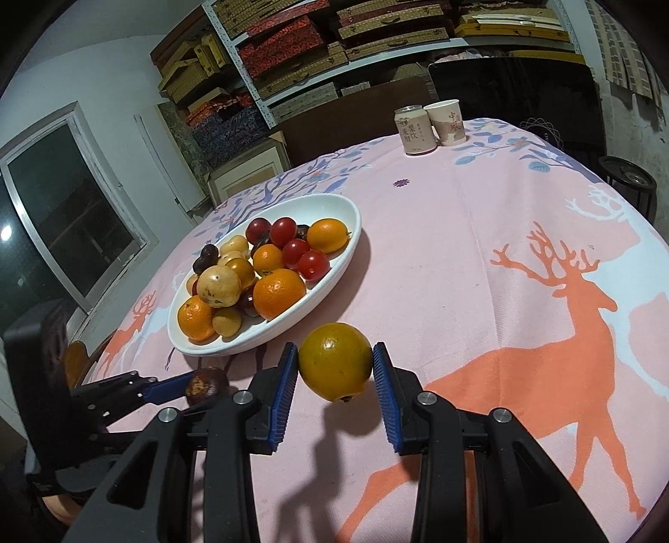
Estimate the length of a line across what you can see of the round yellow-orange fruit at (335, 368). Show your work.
Actual size: about 3.7 cm
Opposite edges: (334, 322), (337, 401)
Apparent size = sqrt((337 - 334)^2 + (401 - 322)^2) = 79 px
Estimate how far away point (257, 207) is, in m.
0.53
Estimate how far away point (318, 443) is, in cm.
13.4
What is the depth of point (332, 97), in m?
1.12
